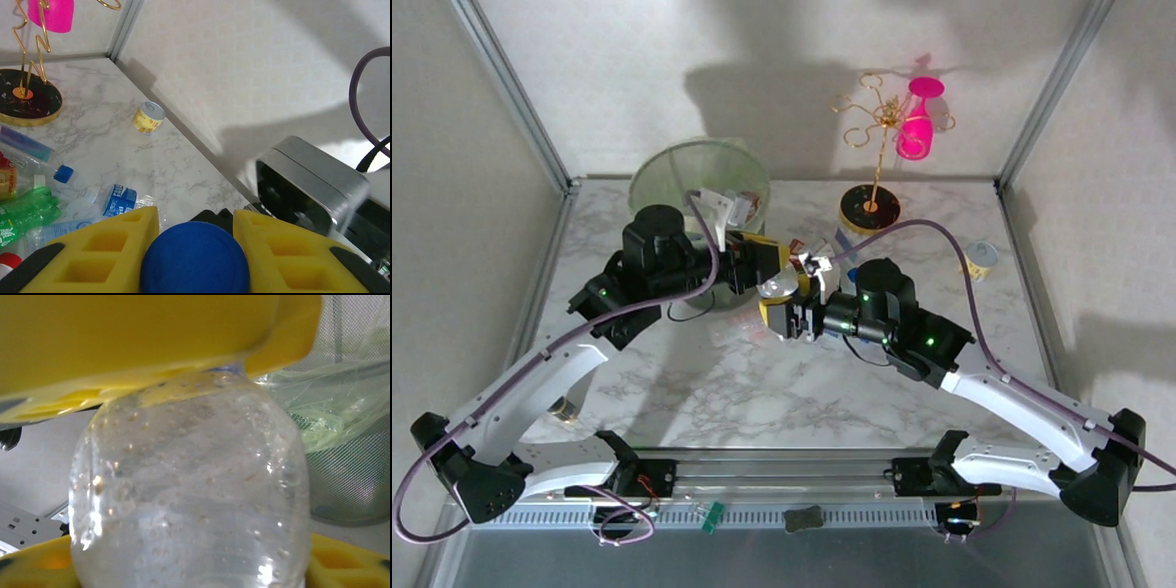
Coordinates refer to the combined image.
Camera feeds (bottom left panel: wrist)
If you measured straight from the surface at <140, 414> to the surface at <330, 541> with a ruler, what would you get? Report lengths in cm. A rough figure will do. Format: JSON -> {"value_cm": 7}
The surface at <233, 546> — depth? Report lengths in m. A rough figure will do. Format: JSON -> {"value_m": 0.06}
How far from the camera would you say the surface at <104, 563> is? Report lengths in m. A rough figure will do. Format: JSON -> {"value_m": 0.06}
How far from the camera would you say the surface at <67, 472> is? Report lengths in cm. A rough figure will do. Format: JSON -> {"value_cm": 66}
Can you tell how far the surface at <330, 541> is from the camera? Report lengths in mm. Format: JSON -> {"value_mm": 74}
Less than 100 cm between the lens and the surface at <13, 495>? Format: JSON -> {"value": true}
